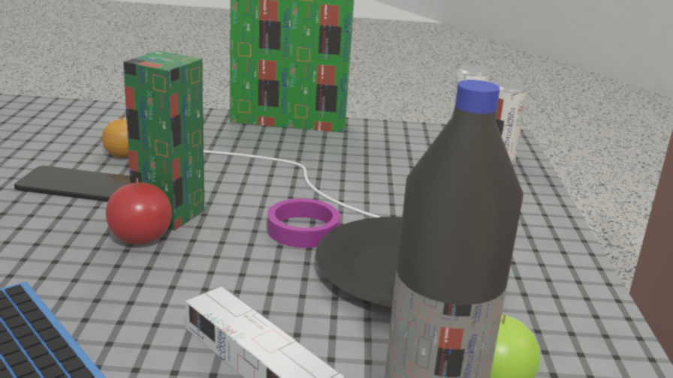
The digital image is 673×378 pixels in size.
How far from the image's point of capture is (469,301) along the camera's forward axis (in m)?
0.549

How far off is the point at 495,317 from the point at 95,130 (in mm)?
896

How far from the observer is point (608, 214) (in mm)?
2559

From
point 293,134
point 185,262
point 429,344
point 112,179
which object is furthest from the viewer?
point 293,134

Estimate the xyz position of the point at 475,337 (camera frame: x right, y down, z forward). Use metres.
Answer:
(0.107, 0.114, 0.565)

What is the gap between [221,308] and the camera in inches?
29.00

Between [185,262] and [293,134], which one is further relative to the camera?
[293,134]

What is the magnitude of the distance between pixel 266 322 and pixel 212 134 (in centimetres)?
61.5

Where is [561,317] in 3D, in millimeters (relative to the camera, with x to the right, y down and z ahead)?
(250, 143, 822)

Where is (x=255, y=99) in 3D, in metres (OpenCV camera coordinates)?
(-0.145, -0.160, 1.312)

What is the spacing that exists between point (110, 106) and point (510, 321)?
949 millimetres

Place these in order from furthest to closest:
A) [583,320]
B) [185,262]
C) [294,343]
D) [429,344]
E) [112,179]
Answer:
[112,179], [185,262], [583,320], [294,343], [429,344]

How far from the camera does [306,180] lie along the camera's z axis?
111.7cm

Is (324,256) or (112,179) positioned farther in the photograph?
(112,179)

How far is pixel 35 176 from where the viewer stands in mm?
1056

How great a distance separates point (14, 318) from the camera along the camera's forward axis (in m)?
0.731

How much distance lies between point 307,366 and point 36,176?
1.938ft

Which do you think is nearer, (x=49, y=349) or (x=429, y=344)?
(x=429, y=344)

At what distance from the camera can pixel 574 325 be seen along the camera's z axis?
810 millimetres

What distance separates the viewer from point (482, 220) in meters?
0.521

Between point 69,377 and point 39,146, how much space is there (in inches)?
24.30

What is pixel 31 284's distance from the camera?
81.8 cm

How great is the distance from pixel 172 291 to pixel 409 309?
348 millimetres
